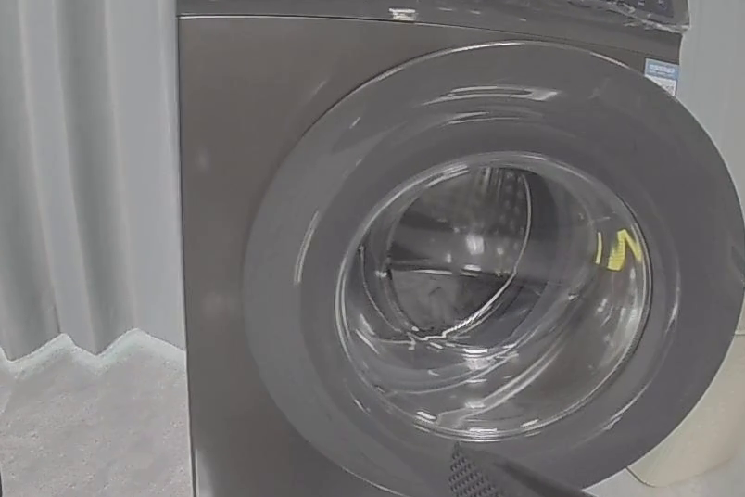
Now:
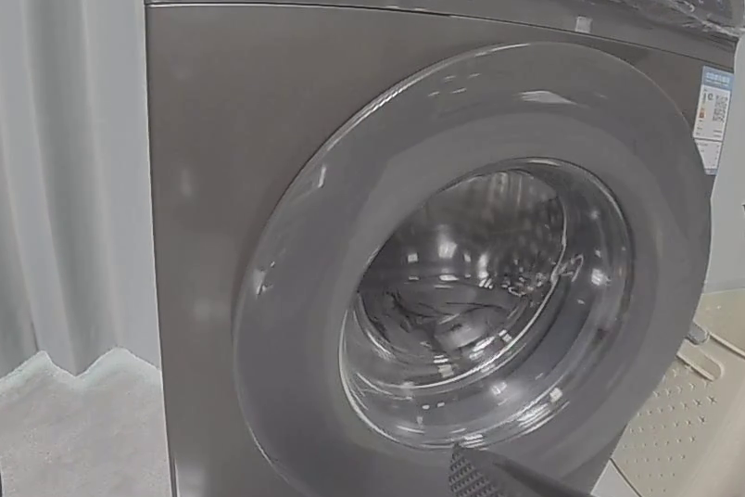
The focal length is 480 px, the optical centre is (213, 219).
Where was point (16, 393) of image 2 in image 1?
[40, 367]
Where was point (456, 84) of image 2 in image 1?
[421, 78]
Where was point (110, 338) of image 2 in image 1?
[127, 316]
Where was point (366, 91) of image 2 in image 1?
[348, 83]
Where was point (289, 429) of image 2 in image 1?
[290, 363]
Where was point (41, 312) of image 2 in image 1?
[64, 294]
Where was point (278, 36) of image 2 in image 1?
[278, 41]
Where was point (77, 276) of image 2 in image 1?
[100, 256]
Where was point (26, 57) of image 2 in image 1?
[57, 56]
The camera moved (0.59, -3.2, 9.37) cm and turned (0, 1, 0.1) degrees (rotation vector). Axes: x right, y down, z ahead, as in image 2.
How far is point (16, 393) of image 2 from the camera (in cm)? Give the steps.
Match in image 1: (40, 367)
Lens distortion: too large to triangulate
Depth ≈ 96.9 cm
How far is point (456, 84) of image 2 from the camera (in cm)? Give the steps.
Match in image 1: (421, 78)
Lens distortion: too large to triangulate
Depth ≈ 32.6 cm
